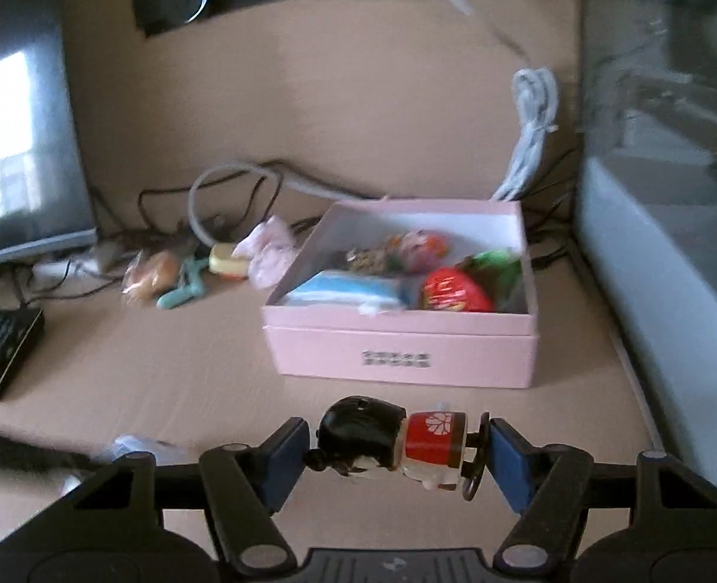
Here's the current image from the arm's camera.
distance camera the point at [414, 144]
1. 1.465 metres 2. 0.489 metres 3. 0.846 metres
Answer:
2. 0.489 metres
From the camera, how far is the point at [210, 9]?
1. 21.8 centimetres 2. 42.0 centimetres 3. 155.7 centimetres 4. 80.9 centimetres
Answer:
2. 42.0 centimetres
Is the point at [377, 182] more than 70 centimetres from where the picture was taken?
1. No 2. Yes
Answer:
1. No
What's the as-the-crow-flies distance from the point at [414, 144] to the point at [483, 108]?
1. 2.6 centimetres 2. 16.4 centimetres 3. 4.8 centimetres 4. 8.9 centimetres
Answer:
4. 8.9 centimetres
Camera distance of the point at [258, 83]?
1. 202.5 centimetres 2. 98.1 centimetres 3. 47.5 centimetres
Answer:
3. 47.5 centimetres
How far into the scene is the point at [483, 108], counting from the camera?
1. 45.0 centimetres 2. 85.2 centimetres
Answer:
1. 45.0 centimetres
